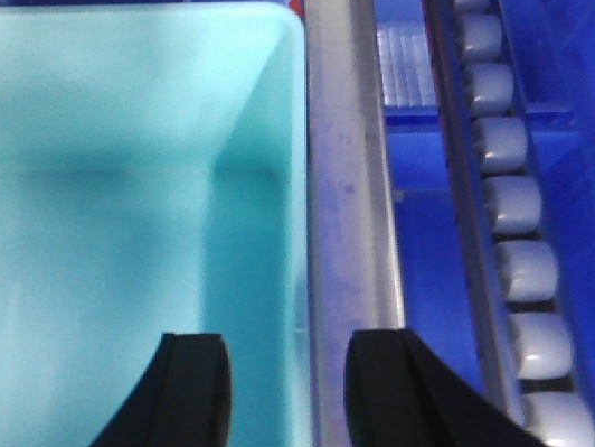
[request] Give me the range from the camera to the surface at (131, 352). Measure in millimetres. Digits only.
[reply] 270
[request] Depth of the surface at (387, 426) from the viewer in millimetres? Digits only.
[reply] 86
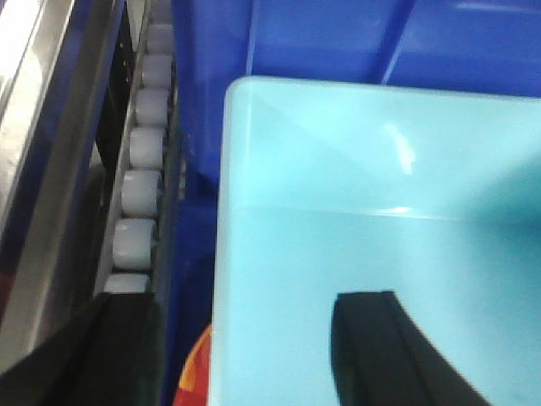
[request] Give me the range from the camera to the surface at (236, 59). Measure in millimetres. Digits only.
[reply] 251
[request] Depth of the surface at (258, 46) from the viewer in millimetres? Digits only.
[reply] 244
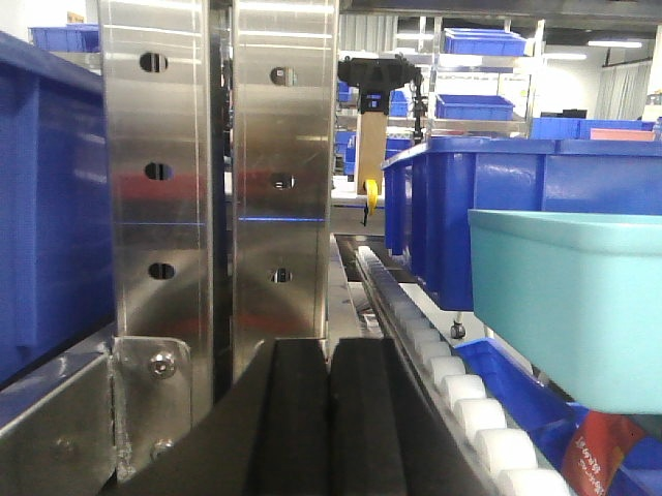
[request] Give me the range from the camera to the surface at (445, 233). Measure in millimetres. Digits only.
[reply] 497
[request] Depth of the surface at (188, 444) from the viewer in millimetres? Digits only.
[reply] 78
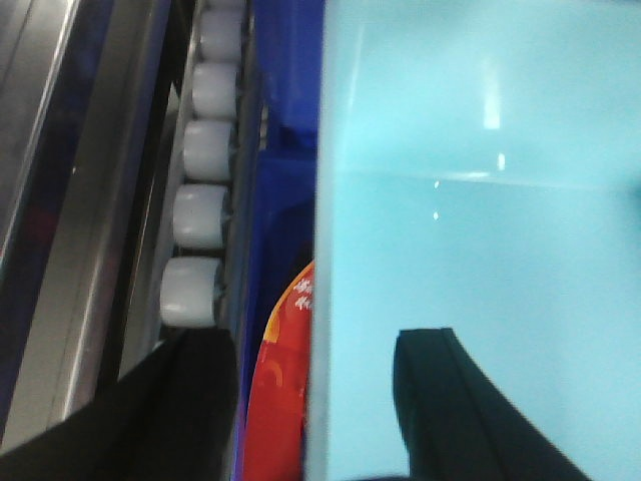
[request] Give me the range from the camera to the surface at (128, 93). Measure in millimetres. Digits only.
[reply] 297
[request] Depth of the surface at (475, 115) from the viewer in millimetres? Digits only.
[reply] 224
